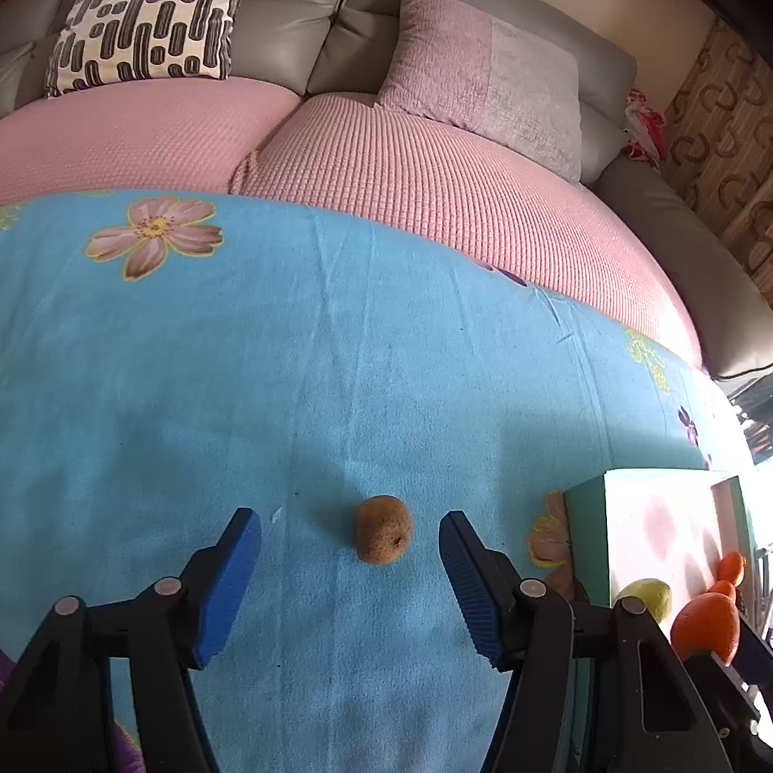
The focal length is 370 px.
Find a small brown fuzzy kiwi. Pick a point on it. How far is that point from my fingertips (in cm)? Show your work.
Where the fingertips would meet: at (346, 514), depth ≈ 13.1 cm
Small brown fuzzy kiwi: at (385, 521), depth ≈ 12.9 cm
Ahead = object depth − fingertip depth = 12.9 − 13.1 = -0.2 cm
Right of the fingertips ≈ 1.4 cm
Down from the fingertips ≈ 0.3 cm
Straight-line distance = √(ahead² + right² + down²) = √((-0.2)² + 1.4² + 0.3²) = 1.4 cm
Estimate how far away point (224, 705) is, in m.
0.098
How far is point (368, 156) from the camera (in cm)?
30.5
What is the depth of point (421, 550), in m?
0.146
